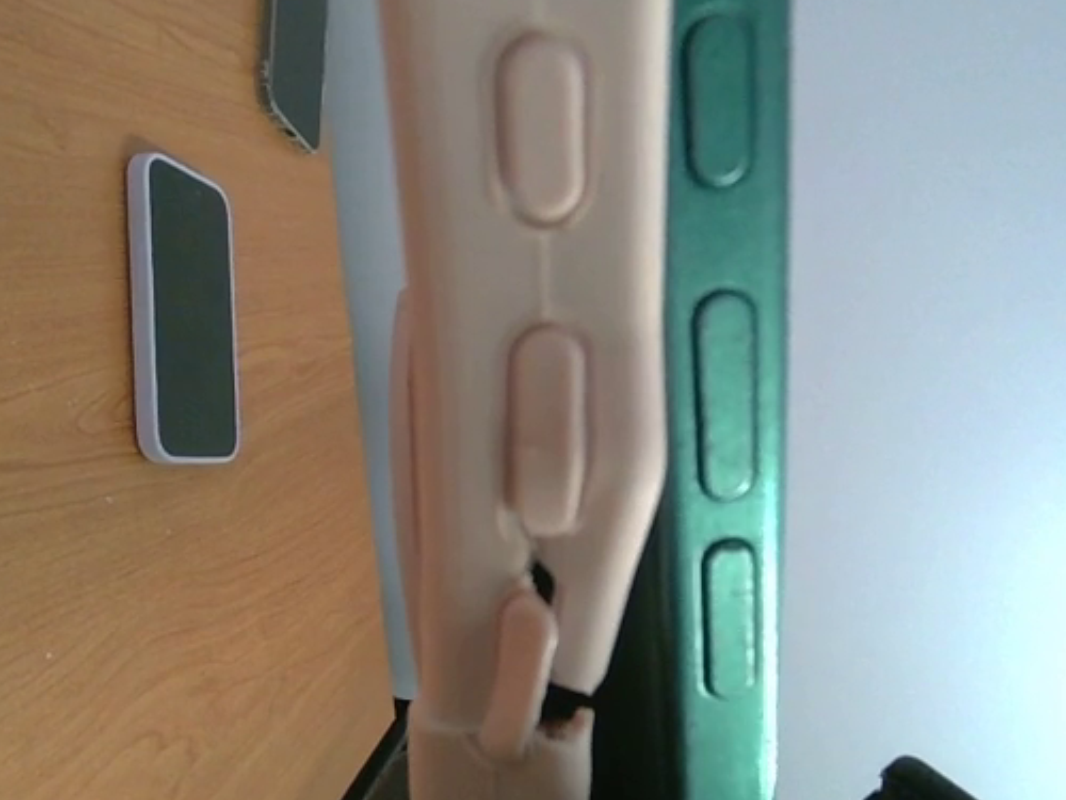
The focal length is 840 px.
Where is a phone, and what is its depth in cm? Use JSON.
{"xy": [186, 382], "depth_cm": 42.2}
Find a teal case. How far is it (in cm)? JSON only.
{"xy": [689, 692], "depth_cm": 5.9}
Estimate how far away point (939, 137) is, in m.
0.58
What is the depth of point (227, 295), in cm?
45.9
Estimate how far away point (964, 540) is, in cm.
63.6
